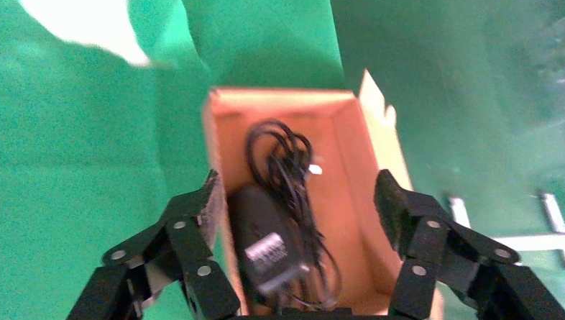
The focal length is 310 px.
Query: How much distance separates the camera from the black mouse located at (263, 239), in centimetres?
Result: I'd say 30.2 centimetres.
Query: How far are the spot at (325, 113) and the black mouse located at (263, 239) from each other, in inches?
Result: ~7.8 inches
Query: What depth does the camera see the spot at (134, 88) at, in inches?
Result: 13.0 inches or so.
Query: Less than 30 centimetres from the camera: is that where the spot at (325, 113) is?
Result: Nope
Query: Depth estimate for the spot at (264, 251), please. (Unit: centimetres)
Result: 29.8 centimetres, roughly.
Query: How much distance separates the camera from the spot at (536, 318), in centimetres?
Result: 7.4 centimetres, roughly.
